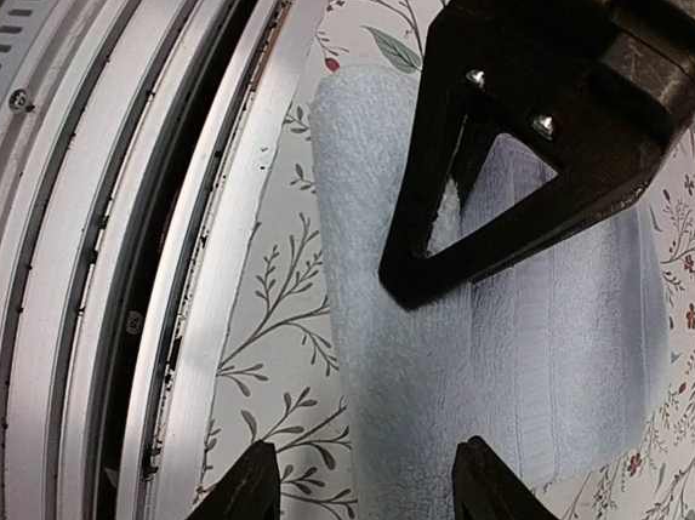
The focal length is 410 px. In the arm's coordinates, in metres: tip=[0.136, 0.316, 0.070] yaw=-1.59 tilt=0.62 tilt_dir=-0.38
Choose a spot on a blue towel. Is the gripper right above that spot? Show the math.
Blue towel: pixel (553, 347)
Going straight down, the gripper lands at: (326, 402)
Gap right in the picture ≈ 0.102 m
Gap up in the picture ≈ 0.015 m
Picture right, in the arm's axes = (cos(yaw), sin(yaw)) = (cos(-1.59), sin(-1.59)) = (-0.019, -1.000)
Picture up, in the arm's axes = (-sin(yaw), cos(yaw)) = (1.000, -0.019)
Move = gap right × picture right + gap up × picture up = 0.102 × (-0.019, -1.000) + 0.015 × (1.000, -0.019) = (0.013, -0.102) m
Target = tip + move = (0.136, 0.316) + (0.013, -0.102) = (0.149, 0.214) m
Length of the move = √(0.013² + (-0.102)²) = 0.103 m
Lined up (within 0.02 m)? 0.103 ≥ 0.02, so no
